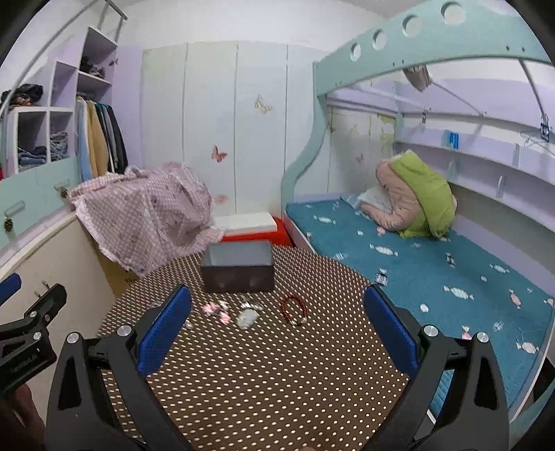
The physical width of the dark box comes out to 5 inches.
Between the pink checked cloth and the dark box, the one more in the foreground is the dark box.
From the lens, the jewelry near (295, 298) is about 16 inches away.
